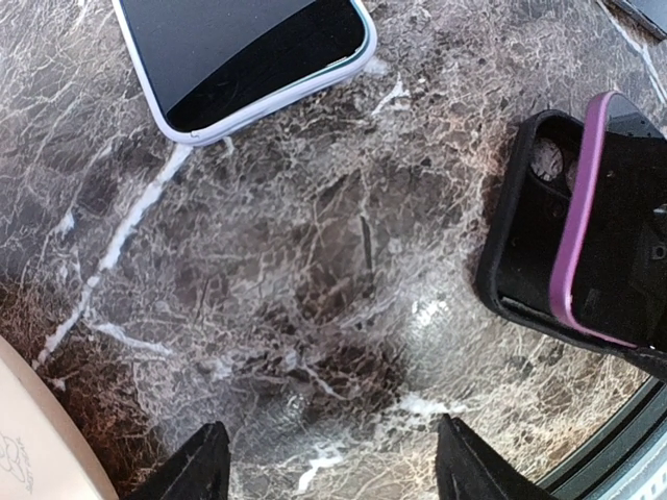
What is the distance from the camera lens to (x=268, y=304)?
0.12 meters

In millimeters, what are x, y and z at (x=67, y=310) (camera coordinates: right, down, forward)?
(-103, 24, 117)

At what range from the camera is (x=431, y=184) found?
0.11 metres

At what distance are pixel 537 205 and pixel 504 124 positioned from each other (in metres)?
0.03

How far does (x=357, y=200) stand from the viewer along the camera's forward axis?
0.371 feet

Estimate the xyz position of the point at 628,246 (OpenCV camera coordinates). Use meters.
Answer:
(0.090, -0.001, 0.079)

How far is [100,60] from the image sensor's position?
10.7 cm

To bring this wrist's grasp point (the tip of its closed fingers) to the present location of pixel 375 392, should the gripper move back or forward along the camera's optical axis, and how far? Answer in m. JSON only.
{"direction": "forward", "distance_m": 0.027}

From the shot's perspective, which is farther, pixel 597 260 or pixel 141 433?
pixel 141 433

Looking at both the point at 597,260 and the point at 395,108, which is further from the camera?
the point at 395,108

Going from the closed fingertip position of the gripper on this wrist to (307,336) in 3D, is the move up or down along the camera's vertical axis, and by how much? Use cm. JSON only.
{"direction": "up", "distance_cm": 2.5}

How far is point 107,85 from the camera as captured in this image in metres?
0.11

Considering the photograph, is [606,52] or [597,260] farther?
[606,52]

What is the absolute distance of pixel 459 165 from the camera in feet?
0.37

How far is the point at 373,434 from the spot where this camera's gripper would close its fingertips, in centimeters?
3.7

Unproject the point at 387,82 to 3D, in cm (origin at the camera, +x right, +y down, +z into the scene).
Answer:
(2.1, -5.6, 10.9)

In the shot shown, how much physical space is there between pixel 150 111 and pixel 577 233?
13.8 centimetres

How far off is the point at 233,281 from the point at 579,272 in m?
0.10

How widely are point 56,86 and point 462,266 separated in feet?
0.57

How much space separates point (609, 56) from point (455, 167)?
10.1 cm

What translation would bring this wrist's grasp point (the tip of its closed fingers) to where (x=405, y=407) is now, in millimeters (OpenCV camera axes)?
(27, 3, 28)

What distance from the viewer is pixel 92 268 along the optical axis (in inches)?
4.52

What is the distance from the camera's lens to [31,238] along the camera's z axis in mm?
113

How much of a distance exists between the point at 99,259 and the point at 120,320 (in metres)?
0.02

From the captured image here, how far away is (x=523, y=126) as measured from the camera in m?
0.11
